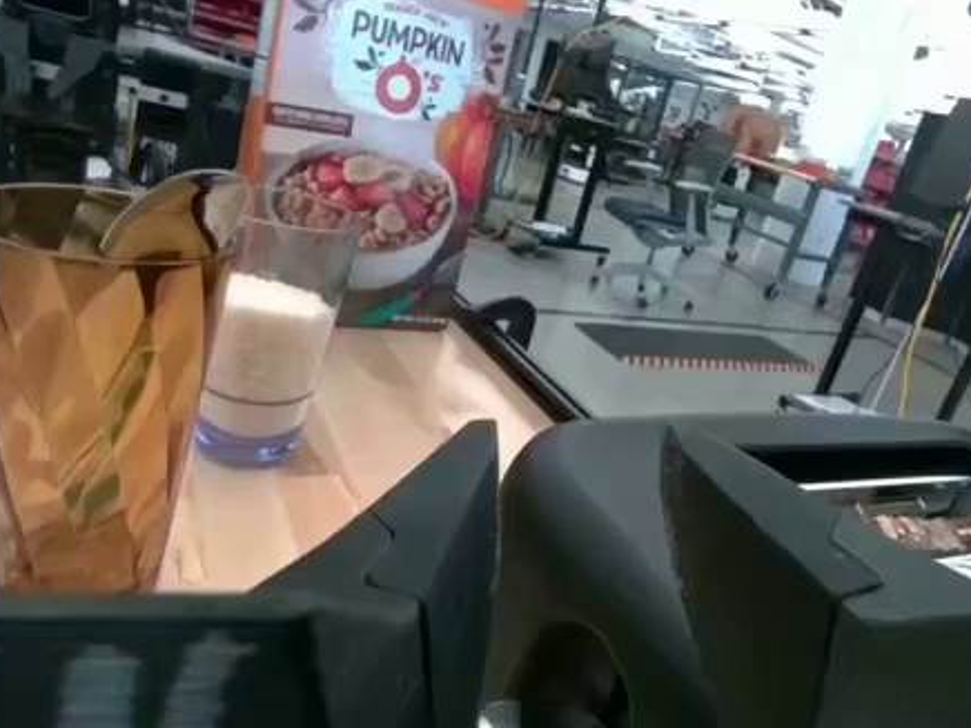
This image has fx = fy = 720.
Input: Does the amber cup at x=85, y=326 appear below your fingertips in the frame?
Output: Nope.
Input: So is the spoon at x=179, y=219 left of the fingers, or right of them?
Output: Left, that's it.
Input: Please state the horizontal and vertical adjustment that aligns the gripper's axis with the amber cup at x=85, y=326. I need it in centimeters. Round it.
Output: Shift 15 cm to the left and 2 cm down.
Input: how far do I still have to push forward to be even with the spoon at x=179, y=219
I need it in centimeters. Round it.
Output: Approximately 16 cm.
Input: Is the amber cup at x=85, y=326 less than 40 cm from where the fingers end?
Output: Yep
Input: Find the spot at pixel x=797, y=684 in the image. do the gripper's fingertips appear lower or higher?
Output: In the image, the gripper's fingertips appear higher than the spot at pixel x=797, y=684.
